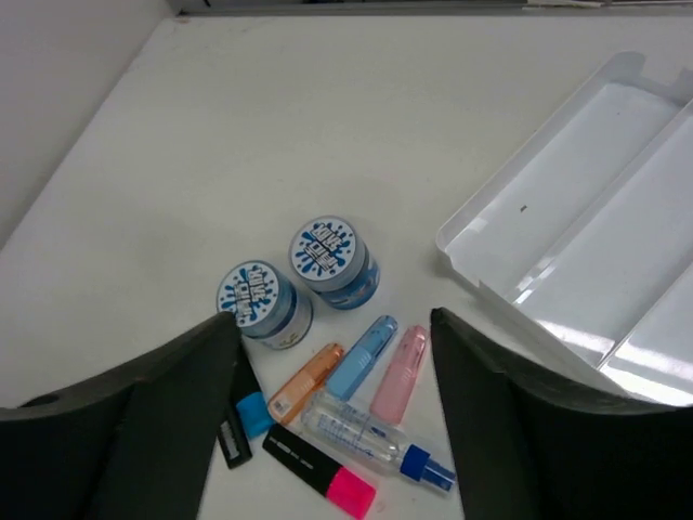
(1) From this vantage point, how far off is the spot at <49, 48>? (in m)
Solution: 0.620 meters
(2) Find the depth of the spray bottle at <368, 439>. (in m)
Solution: 0.342 meters
(3) Estimate how far from the lens the cases at <357, 363> is. (in m)
Solution: 0.368 meters
(4) What's the depth to the spot at <191, 384>? (in m)
Solution: 0.101 meters
